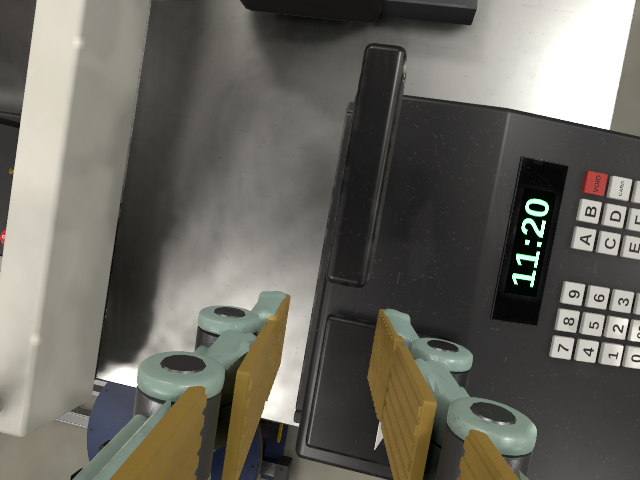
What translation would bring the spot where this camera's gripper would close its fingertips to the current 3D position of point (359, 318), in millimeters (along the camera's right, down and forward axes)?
(31, 23, 238)

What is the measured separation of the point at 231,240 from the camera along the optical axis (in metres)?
0.659

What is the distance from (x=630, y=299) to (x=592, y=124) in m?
0.245

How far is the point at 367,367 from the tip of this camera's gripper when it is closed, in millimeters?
238

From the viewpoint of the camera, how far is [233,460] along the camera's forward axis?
0.423 ft

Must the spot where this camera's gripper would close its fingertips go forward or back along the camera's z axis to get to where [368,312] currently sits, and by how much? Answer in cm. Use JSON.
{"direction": "forward", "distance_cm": 23.7}

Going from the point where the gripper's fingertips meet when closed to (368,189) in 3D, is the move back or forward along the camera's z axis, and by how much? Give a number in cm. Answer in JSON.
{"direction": "forward", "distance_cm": 12.4}

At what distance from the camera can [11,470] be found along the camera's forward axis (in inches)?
66.88

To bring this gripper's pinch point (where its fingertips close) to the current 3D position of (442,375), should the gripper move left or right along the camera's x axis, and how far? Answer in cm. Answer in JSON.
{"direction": "right", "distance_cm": 3.4}

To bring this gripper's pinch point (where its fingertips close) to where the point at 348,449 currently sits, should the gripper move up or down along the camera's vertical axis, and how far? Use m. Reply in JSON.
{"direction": "down", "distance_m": 0.135}

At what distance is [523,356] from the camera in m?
0.427

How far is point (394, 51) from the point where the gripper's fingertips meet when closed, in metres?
0.208

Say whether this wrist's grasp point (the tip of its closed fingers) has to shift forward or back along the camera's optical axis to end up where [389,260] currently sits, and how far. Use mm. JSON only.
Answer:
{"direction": "forward", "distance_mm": 232}

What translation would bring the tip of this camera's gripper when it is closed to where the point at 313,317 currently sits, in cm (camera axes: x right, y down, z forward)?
(-1.1, 4.0, 34.7)

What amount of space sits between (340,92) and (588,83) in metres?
0.294

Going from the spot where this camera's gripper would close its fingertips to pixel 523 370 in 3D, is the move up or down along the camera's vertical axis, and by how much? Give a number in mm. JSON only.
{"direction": "down", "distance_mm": 68}

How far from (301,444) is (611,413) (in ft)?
0.919

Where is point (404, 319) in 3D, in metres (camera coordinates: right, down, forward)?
(0.035, 0.033, 0.205)

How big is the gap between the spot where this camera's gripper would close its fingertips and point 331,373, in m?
0.242

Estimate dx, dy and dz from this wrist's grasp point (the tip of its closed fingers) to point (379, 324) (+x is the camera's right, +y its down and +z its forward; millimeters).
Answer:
(22, -10, 13)
